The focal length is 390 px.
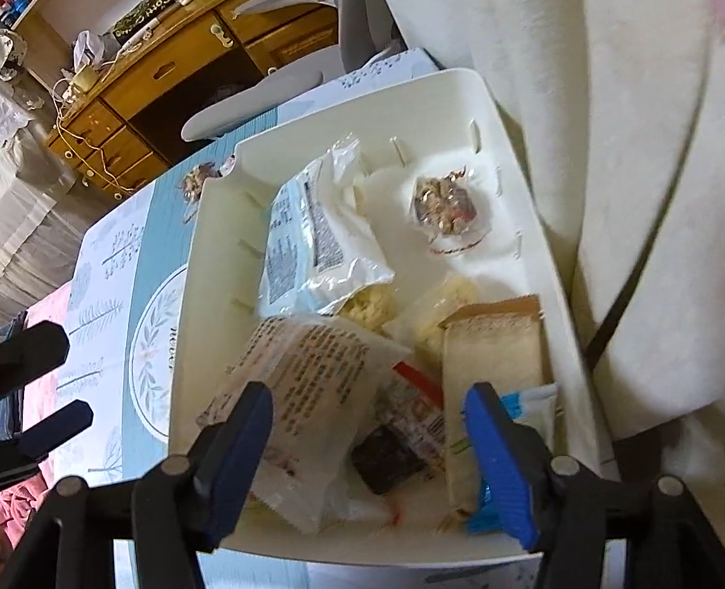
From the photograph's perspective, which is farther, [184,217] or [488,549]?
[184,217]

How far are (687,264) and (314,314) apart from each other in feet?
0.68

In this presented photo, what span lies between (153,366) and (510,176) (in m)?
0.39

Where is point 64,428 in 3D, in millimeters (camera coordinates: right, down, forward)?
(-181, 82, 174)

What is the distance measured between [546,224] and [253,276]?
0.807 feet

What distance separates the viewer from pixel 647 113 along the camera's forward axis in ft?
0.23

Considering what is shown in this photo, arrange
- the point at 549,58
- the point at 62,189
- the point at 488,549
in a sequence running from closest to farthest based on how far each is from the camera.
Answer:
the point at 549,58
the point at 488,549
the point at 62,189

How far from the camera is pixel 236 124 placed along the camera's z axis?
19.38 inches

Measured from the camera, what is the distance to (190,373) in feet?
0.81

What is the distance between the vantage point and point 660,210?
0.274ft

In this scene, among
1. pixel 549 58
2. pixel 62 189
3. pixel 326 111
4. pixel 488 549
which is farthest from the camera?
pixel 62 189

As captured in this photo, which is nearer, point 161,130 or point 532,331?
point 532,331

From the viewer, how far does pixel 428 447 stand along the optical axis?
8.73 inches

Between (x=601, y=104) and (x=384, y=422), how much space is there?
19.9 cm

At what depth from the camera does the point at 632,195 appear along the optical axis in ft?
0.32

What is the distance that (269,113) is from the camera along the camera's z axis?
0.47m

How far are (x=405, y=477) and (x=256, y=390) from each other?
0.16 m

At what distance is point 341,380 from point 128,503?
14.7cm

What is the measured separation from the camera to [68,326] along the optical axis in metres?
0.49

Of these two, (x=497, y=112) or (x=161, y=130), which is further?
(x=161, y=130)

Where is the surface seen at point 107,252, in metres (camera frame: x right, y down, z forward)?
(-0.400, -0.064, 0.510)

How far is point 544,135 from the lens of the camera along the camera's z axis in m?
0.14

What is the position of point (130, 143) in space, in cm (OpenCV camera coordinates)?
(-81.8, -52.4, 110.9)
